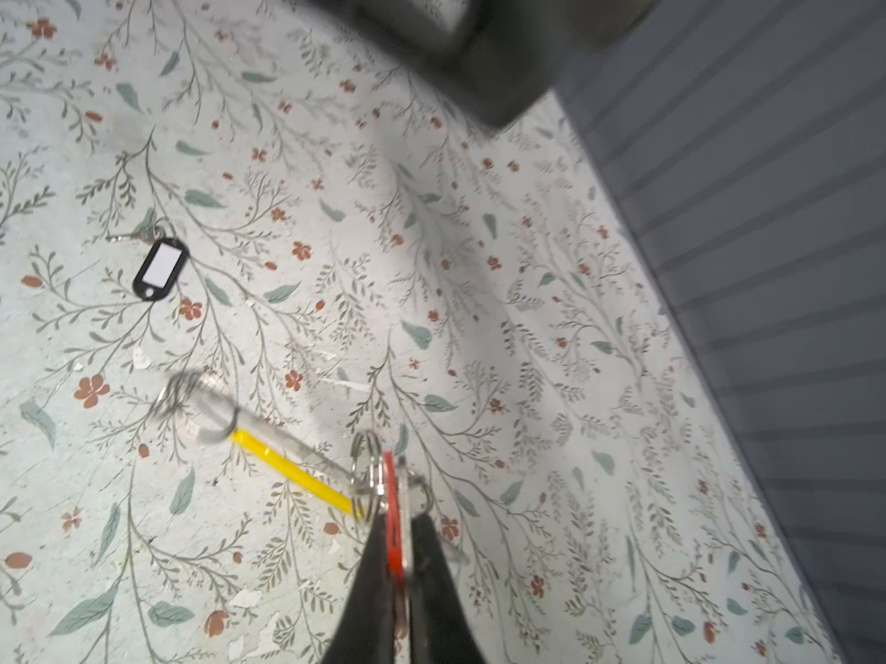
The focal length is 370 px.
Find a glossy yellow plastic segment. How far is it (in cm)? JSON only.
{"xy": [241, 436], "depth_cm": 25.8}
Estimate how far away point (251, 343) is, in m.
0.280
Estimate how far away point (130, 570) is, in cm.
21.6
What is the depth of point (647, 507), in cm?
37.5
